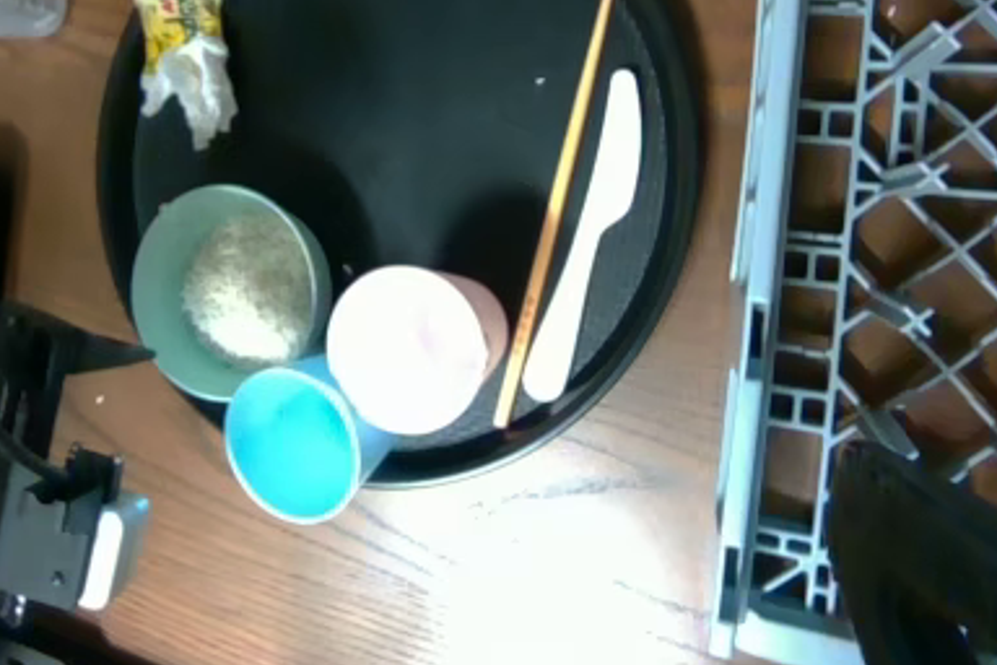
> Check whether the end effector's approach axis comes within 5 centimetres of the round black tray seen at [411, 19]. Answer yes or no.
Yes
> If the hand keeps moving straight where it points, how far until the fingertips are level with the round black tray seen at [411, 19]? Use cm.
40.8
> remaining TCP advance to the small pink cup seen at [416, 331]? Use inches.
10.1
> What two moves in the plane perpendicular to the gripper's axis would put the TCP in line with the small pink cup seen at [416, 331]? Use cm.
right by 0.6; down by 14.0
